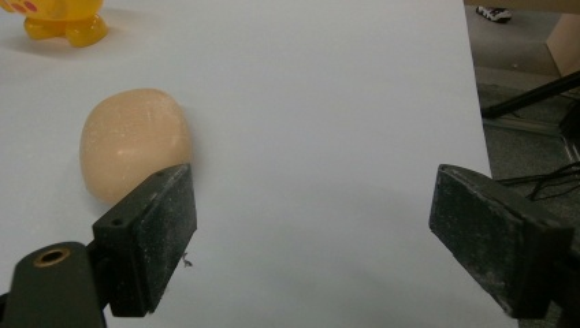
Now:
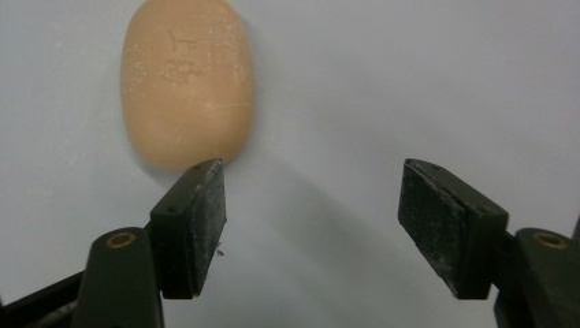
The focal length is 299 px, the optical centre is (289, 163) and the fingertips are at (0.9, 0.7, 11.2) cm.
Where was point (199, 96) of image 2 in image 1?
[143, 136]
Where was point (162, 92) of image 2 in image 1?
[112, 141]
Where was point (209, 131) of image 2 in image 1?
[153, 157]
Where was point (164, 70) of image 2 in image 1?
[114, 129]
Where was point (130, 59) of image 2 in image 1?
[87, 132]
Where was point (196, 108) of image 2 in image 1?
[141, 144]
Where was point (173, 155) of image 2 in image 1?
[124, 182]
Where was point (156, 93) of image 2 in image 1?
[107, 143]
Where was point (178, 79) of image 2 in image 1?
[125, 131]
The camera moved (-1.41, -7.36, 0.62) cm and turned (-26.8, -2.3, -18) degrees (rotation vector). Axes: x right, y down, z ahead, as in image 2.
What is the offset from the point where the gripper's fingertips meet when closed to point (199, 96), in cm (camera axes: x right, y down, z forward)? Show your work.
In image 1: (143, 136)
Lens distortion: small
With the camera's turn undone = (143, 136) rotated by (26.8, 2.3, 18) degrees = (171, -74)
Shift in y = -74 - 96 = -170 px
Pixels from centre = -74 - 163 = -237 px
Depth = (focal length * move down - pixels from centre * move ahead) / shift = (299 * (-7.36) - (-237) * 0.62) / (-170) = (-2200.64 - (-146.94)) / (-170) = -2053.7 / (-170) = 12.1 cm
Right of the camera = (x - centre x) * depth / focal length = (199 - 289) * 12.1 / 299 = -3.6 cm
Down from the camera = (y - centre y) * depth / focal length = (96 - 163) * 12.1 / 299 = -2.7 cm
From the fingertips = (right, down, depth) - fingertips = (-3.6, -2.7, 12.1) - (0.9, 0.7, 11.2) = (-4.5, -3.4, 0.9) cm
Between the fingers? no
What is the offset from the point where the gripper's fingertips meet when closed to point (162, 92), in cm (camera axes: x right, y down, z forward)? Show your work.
In image 1: (112, 141)
Lens distortion: small
With the camera's turn undone = (112, 141) rotated by (26.8, 2.3, 18) degrees = (135, -79)
Shift in y = -79 - 92 = -171 px
Pixels from centre = -79 - 163 = -242 px
Depth = (focal length * move down - pixels from centre * move ahead) / shift = (299 * (-7.36) - (-242) * 0.62) / (-171) = (-2200.64 - (-150.04)) / (-171) = -2050.6 / (-171) = 12.0 cm
Right of the camera = (x - centre x) * depth / focal length = (162 - 289) * 12.0 / 299 = -5.1 cm
Down from the camera = (y - centre y) * depth / focal length = (92 - 163) * 12.0 / 299 = -2.8 cm
From the fingertips = (right, down, depth) - fingertips = (-5.1, -2.8, 12.0) - (0.9, 0.7, 11.2) = (-6.0, -3.5, 0.8) cm
Between the fingers? no
